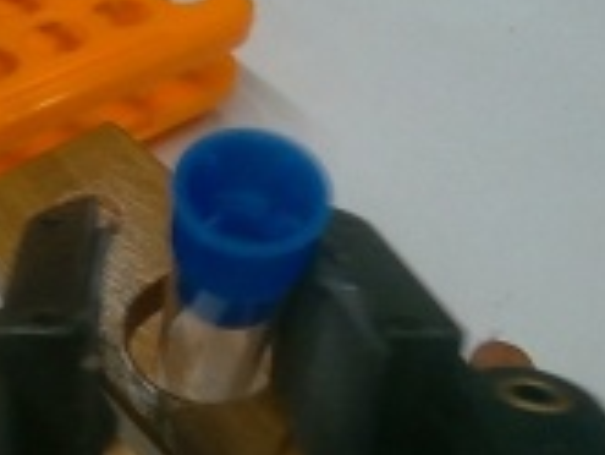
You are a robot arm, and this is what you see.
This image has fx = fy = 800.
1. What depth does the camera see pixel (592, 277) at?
253 millimeters
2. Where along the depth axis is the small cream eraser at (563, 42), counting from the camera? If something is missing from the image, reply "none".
none
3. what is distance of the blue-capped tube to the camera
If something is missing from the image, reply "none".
76 millimeters
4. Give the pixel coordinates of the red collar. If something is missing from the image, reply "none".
none
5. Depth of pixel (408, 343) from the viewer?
73 millimeters
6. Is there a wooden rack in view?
Yes
